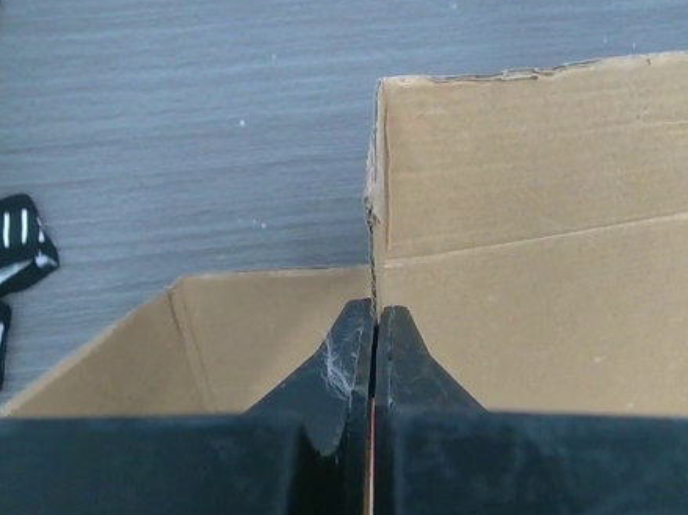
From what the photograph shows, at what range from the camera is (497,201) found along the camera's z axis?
7.19 inches

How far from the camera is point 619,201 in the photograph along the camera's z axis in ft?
0.62

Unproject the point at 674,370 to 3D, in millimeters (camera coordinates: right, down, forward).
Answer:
(143, 49, 257)

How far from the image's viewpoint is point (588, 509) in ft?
0.10

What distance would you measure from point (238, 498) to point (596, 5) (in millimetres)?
482

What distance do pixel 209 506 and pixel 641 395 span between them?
0.28 meters

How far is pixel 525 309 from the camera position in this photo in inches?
8.48

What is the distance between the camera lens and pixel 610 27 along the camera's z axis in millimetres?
424

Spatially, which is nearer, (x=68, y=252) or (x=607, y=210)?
(x=607, y=210)

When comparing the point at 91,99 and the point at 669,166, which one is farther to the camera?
the point at 91,99

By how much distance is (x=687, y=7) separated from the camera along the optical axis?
0.43 metres

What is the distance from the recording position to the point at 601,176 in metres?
0.18

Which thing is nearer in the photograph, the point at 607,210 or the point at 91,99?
the point at 607,210

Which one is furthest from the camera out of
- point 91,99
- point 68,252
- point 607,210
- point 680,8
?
point 680,8

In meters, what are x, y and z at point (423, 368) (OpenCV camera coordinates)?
(0.013, 0.018, 0.102)

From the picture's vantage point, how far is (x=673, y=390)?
0.27 metres

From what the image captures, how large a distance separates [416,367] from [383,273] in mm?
91

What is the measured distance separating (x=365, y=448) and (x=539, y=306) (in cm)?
15.0

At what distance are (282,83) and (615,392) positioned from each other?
27.7 cm

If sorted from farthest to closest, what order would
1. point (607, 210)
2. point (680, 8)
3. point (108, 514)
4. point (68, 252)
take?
point (680, 8)
point (68, 252)
point (607, 210)
point (108, 514)

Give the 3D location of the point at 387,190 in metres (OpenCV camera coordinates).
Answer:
(0.013, -0.019, 0.173)

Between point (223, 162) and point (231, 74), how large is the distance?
65 mm

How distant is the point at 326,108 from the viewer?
1.316 ft
